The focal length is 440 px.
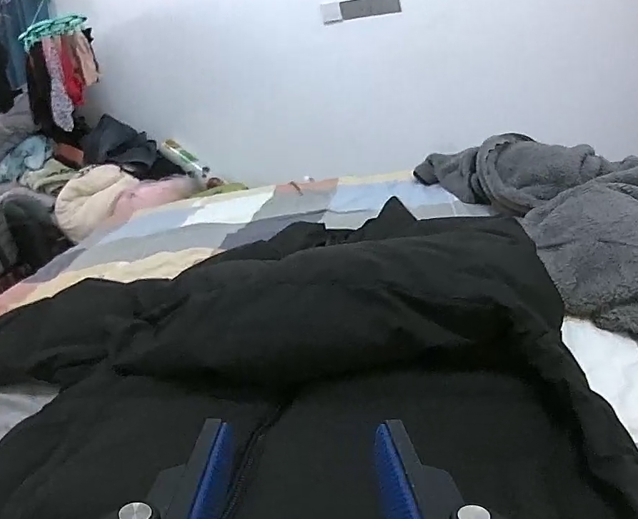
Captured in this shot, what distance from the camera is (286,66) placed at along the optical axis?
182.7 cm

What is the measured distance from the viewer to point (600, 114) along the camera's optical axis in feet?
5.152

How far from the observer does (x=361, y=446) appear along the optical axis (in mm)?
263

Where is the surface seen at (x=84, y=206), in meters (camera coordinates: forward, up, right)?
(1.762, 0.263, -1.039)

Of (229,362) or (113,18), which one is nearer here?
(229,362)

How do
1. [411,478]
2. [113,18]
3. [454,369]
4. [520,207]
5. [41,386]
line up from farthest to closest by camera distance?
1. [113,18]
2. [520,207]
3. [41,386]
4. [454,369]
5. [411,478]

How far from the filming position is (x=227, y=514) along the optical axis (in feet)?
0.733

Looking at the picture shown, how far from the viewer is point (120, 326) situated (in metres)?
0.467

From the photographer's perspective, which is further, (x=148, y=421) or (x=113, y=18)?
(x=113, y=18)

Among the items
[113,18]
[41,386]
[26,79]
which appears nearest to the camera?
[41,386]

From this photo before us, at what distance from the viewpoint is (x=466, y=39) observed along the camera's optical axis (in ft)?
5.269

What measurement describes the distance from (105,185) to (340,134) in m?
1.081

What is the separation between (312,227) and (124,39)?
193.4 centimetres

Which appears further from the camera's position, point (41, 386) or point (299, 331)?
point (41, 386)

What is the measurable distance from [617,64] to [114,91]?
241.2 centimetres

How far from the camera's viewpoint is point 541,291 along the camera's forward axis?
1.075ft

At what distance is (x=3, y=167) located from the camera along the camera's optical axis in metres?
1.725

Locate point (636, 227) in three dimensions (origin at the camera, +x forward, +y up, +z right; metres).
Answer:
(0.396, 0.048, 0.353)

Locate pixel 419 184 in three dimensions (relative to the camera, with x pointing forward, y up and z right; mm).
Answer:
(928, 164, 216)

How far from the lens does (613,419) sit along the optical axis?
0.220 meters

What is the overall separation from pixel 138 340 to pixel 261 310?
0.157 m

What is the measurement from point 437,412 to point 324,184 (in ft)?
2.707

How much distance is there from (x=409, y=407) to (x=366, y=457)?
54 mm
